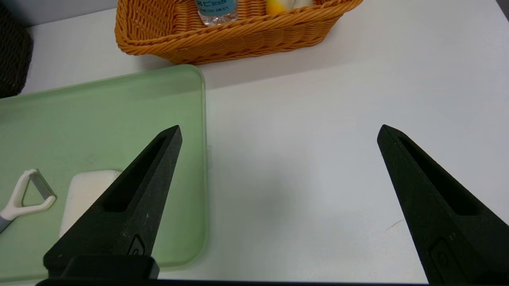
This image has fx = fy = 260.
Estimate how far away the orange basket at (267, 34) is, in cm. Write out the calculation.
True size ~ 26.5 cm
Edge pixels: (115, 32), (328, 32)
Size in the image = 328 - 115 = 213 px
Distance = focal length * true size / size in the image = 260 * 26.5 / 213 = 32.3 cm
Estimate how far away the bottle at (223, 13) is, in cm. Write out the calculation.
True size ~ 5.5 cm
Edge pixels: (198, 13), (237, 13)
Size in the image = 237 - 198 = 39 px
Distance = focal length * true size / size in the image = 260 * 5.5 / 39 = 36.7 cm
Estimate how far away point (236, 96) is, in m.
0.355
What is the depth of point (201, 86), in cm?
36.7
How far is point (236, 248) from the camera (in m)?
0.283
